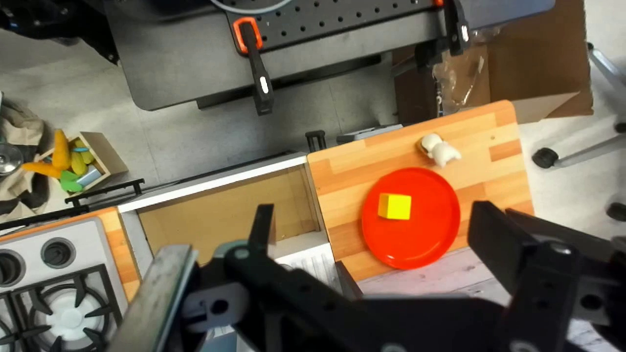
viewer distance to the point at (55,245) (inches): 22.1
viewer distance to the point at (572,298) (inches): 3.5
viewer distance to the point at (327,282) (inches): 25.1
viewer distance to the point at (391,44) (inches): 18.9
viewer distance to the point at (496,56) (inches): 48.3
